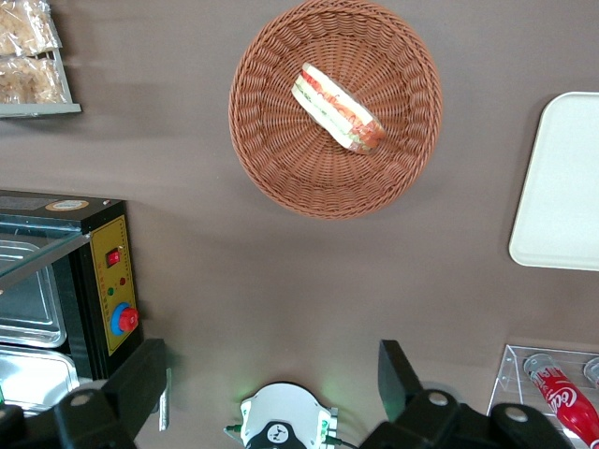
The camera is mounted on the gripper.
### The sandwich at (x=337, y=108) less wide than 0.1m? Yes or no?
yes

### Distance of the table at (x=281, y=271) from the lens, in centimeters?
65.5

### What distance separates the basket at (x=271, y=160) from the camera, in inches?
22.5

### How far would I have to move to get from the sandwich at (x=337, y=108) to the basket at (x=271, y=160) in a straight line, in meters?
0.155

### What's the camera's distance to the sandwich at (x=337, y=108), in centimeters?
45.3

